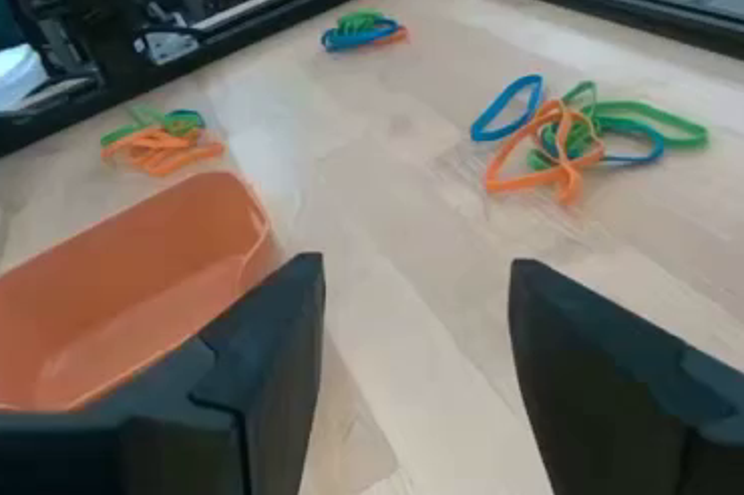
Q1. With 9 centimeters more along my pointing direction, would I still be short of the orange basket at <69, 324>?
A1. Yep.

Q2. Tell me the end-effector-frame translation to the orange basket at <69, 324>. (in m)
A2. left: 0.173 / down: 0.151 / forward: 0.209

